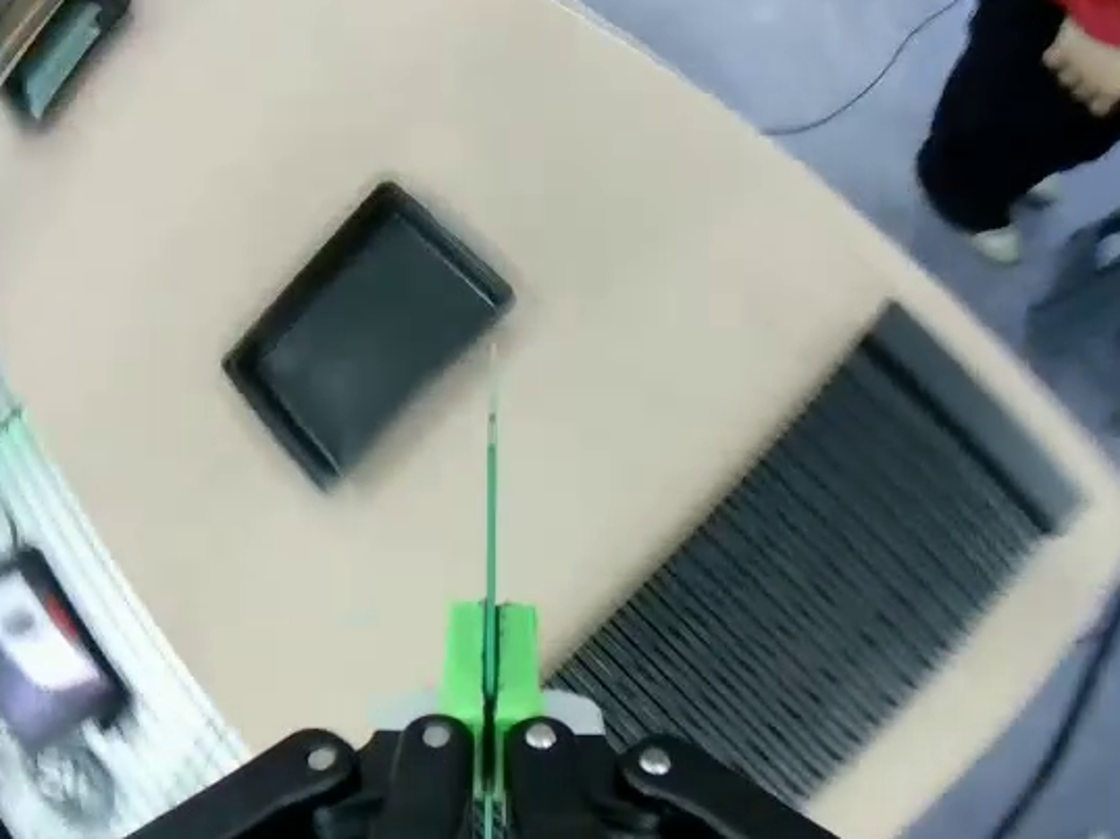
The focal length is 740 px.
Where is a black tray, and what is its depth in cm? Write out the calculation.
Location: (390, 300)
Edges: (267, 425), (452, 237)
Span in pixels = √((452 - 267)² + (425 - 237)²) = 264 px
True span ≈ 18.9 cm
Depth = focal length × true span / span in pixels = 740 × 18.9 / 264 = 53.0 cm
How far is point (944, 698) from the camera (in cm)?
39.3
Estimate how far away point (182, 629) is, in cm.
56.6
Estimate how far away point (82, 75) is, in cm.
67.4
